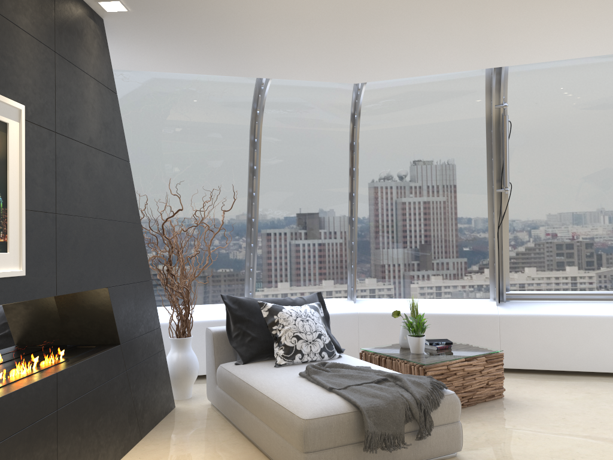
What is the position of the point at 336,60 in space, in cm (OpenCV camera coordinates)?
(25, -138, 432)

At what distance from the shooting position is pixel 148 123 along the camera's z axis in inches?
219

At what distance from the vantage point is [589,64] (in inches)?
203

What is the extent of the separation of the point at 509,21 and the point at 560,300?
3.52m

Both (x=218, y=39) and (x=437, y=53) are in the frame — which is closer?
(x=218, y=39)

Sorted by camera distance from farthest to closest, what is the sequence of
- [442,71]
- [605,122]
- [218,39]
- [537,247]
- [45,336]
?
[537,247], [605,122], [442,71], [218,39], [45,336]

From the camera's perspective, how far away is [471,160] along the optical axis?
19.3 feet

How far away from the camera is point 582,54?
14.1 feet

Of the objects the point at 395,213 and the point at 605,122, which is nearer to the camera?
the point at 605,122

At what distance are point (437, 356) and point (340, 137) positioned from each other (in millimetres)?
2755

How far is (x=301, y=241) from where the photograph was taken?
6.34 meters

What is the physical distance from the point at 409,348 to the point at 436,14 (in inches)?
115

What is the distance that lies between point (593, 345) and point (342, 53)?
3.91m

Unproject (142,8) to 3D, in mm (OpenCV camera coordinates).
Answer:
(-1023, -1383, 3319)

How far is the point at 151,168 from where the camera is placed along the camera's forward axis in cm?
568

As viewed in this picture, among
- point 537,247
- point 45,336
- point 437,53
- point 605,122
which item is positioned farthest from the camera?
point 537,247

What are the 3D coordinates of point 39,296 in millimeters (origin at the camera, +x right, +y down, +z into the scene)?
(-1330, 333, 2648)

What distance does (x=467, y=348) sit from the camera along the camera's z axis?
193 inches

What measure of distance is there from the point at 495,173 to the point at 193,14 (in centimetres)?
354

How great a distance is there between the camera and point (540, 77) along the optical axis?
5363 mm

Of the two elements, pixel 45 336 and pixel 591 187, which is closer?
pixel 45 336

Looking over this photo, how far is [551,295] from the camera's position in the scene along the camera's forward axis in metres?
5.86

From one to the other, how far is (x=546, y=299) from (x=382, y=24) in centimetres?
380
